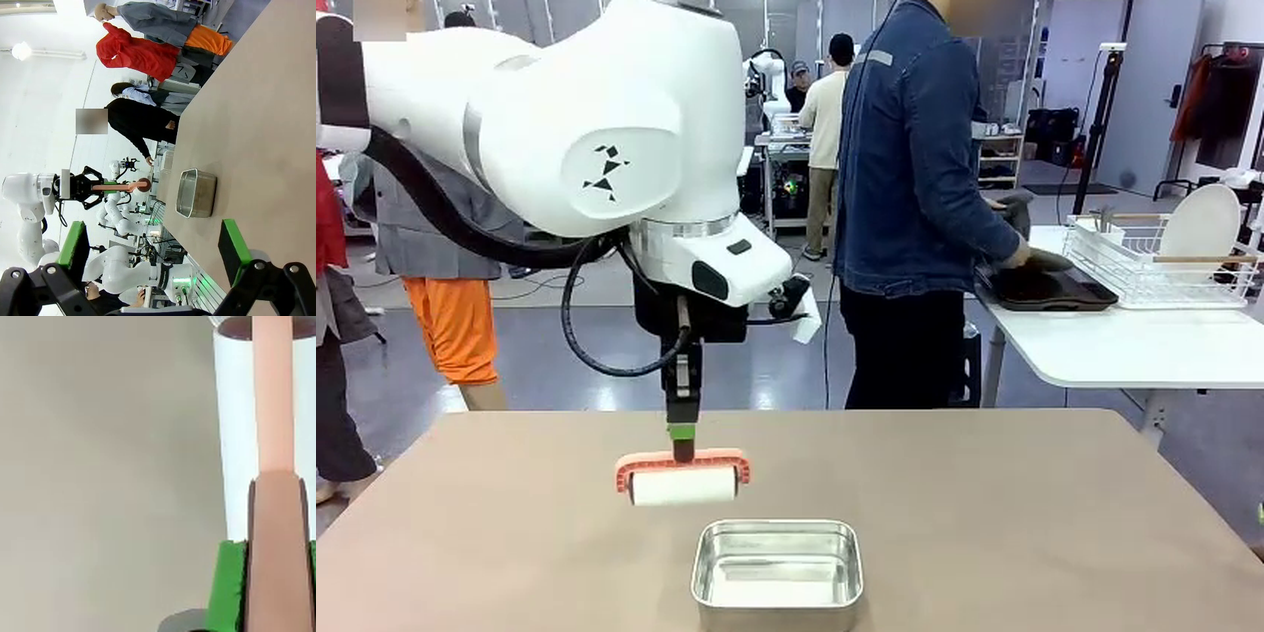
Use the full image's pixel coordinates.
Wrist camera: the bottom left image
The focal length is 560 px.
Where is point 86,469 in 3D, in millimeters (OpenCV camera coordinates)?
(-63, -4, 496)

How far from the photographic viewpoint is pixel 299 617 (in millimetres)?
115

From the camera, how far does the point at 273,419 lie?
15.5 centimetres

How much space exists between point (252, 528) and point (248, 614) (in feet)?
0.09

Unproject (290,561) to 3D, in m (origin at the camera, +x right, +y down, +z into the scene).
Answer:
(0.030, 0.021, 0.129)

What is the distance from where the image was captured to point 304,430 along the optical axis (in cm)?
18.1

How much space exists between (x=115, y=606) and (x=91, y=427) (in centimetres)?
20.7

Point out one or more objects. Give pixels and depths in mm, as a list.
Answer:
- roller (274,400): 155 mm
- tabletop (42,354): 451 mm

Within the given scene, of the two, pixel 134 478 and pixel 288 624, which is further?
pixel 134 478

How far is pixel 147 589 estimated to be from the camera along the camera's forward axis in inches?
21.60

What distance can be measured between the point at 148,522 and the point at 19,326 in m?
0.20

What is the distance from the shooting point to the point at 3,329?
1.486 ft

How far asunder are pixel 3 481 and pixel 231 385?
40.6 centimetres

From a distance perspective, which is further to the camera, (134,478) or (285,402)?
(134,478)

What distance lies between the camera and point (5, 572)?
62.4 centimetres

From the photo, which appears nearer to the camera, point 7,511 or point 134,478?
point 134,478

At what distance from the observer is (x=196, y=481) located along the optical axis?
1.508ft

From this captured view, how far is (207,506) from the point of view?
1.538 feet
